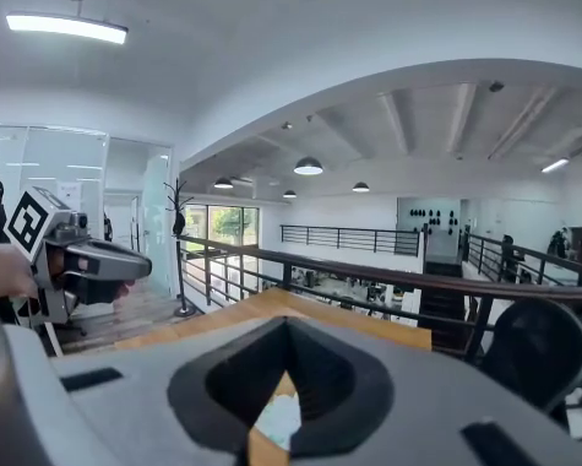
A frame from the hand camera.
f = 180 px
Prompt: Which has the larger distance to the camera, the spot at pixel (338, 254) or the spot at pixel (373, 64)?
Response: the spot at pixel (338, 254)

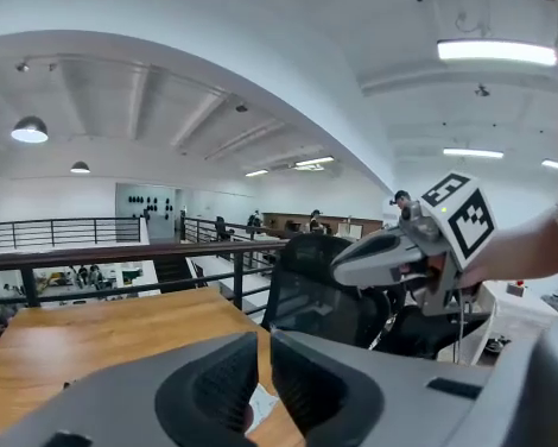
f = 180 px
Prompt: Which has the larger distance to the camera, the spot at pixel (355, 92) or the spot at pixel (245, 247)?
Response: the spot at pixel (355, 92)

